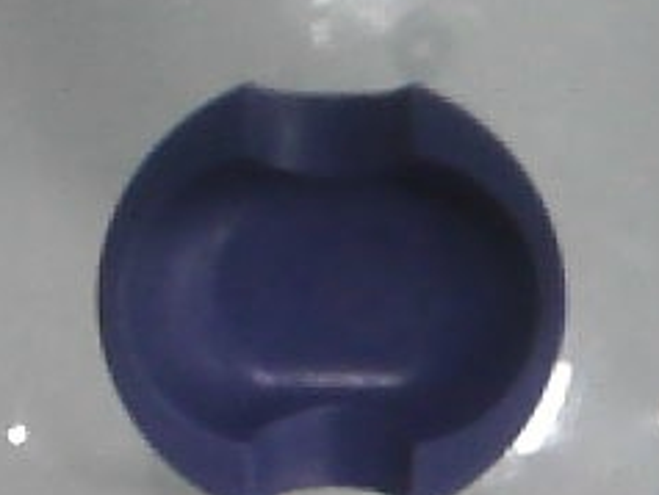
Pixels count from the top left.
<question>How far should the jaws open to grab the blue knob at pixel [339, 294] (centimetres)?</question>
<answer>around 6.1 cm</answer>
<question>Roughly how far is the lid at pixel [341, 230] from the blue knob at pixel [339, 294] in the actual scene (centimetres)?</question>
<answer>around 0.9 cm</answer>
